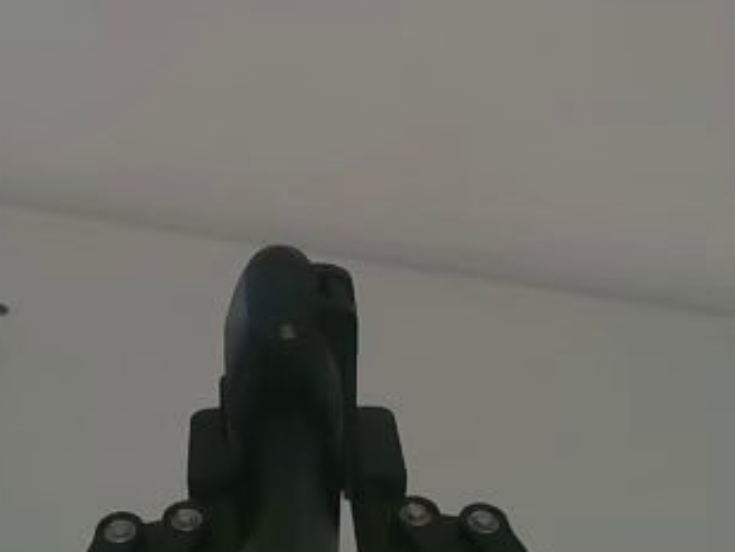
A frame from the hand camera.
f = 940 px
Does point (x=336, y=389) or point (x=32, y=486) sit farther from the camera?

The more distant is point (x=32, y=486).

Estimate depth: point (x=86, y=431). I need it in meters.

Looks like 0.429 m.

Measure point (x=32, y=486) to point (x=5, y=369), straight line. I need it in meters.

Looks like 0.096 m.

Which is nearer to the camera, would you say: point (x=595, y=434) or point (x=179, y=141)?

Should be point (x=595, y=434).

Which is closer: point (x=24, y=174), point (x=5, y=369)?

Point (x=5, y=369), I think.

